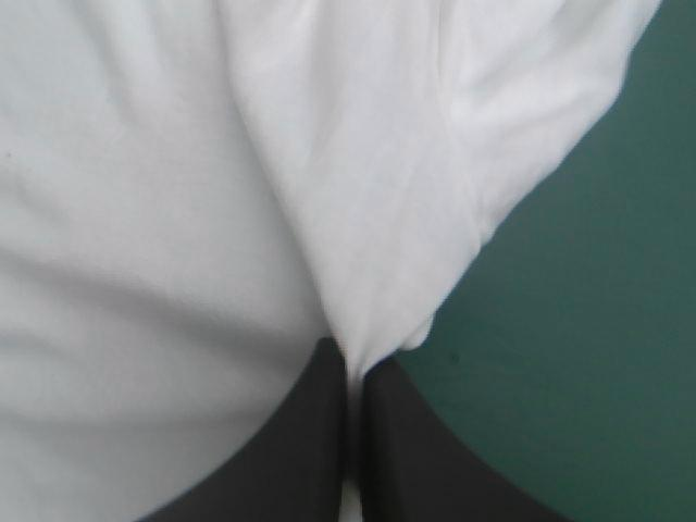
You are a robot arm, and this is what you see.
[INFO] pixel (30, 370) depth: 0.228 metres
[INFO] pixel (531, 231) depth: 0.225 metres
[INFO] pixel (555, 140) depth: 0.214 metres
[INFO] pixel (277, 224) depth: 0.220 metres
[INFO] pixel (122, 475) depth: 0.231 metres
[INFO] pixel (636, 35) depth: 0.218 metres
